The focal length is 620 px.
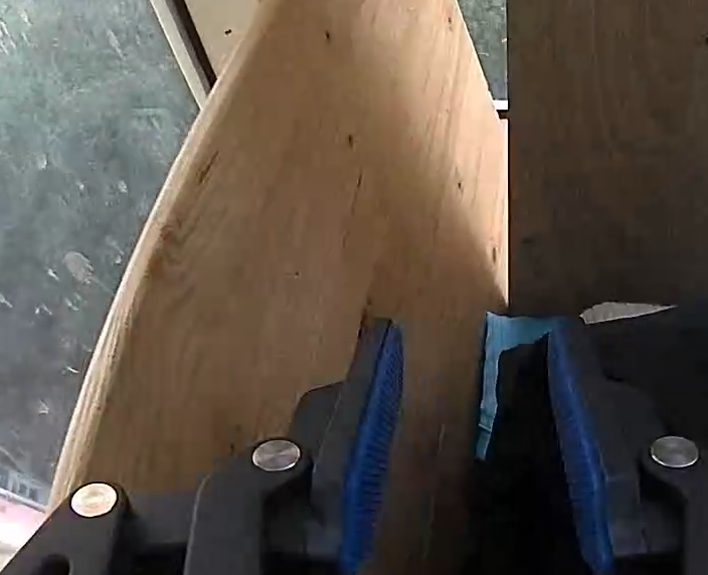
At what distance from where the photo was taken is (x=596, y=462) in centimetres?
7.7

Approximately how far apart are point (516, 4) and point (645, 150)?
82 millimetres

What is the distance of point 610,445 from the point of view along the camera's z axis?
7.9 cm

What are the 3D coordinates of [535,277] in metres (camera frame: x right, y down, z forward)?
(0.085, -0.003, 0.283)

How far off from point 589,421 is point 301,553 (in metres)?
0.044

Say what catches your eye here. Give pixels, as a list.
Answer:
- pine board [306, 216]

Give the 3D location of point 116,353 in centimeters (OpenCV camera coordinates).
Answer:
(-4.0, 1.2, 9.8)

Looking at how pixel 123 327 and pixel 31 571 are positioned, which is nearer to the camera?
pixel 31 571

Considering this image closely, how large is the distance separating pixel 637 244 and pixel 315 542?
0.763ft

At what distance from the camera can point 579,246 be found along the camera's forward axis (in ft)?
0.865

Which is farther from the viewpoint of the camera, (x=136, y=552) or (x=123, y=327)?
(x=123, y=327)

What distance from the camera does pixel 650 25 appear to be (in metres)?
0.178

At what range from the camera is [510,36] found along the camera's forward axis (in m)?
0.191

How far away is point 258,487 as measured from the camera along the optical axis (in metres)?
0.078

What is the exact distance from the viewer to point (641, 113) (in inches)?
8.10

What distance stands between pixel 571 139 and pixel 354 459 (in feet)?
0.577

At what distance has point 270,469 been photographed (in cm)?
8.1

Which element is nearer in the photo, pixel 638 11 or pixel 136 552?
pixel 136 552
